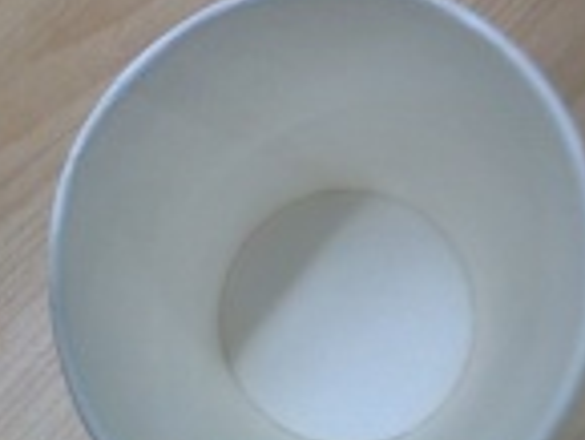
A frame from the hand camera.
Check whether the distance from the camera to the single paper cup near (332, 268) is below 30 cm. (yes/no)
Yes.
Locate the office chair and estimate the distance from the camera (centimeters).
Not found.
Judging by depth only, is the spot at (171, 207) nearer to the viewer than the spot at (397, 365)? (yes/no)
Yes.
